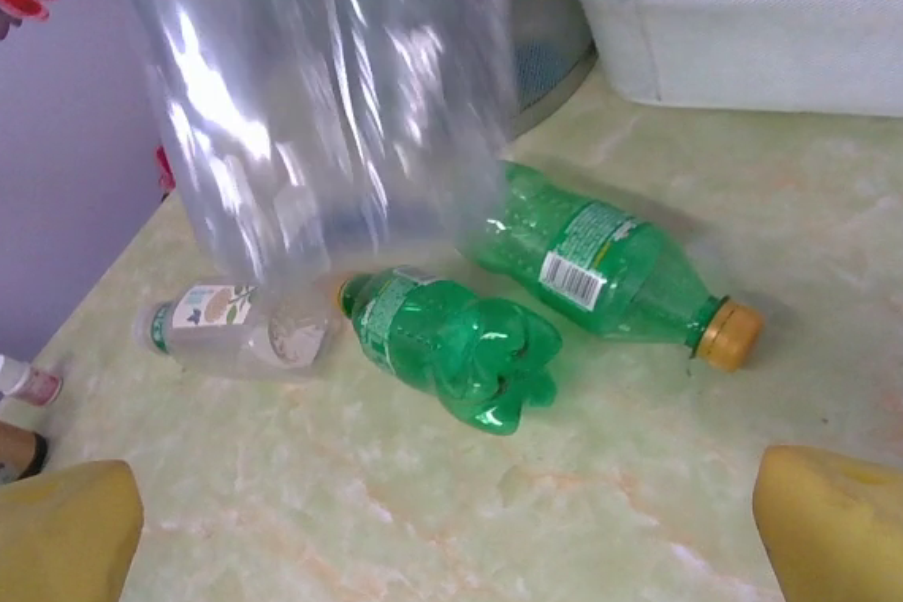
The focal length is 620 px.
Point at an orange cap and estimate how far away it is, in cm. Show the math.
Pixel: (731, 336)
Edges: (715, 366), (746, 305)
Size in pixels = √((746 − 715)² + (366 − 305)²) = 68 px
True size ≈ 3.0 cm
Distance from the camera = focal length × true size ÷ size in pixels = 620 × 3.0 ÷ 68 = 27.4 cm
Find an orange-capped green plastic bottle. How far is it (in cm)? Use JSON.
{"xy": [477, 352], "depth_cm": 27.4}
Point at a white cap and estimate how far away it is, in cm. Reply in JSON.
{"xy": [5, 373], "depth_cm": 48.2}
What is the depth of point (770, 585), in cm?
23.8
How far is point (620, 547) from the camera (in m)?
0.269
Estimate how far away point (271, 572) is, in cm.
33.6
